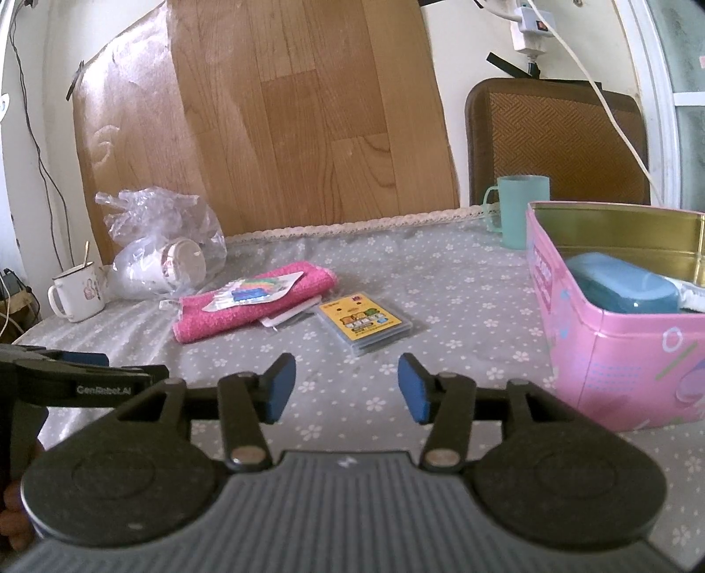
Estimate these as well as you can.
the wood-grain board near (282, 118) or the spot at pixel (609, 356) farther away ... the wood-grain board near (282, 118)
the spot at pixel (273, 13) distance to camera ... 36.3cm
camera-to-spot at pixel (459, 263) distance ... 38.8cm
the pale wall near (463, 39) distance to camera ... 36.7cm
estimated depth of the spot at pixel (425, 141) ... 43.8cm
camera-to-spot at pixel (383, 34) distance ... 37.5cm
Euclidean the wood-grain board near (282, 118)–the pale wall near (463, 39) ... 30.6cm
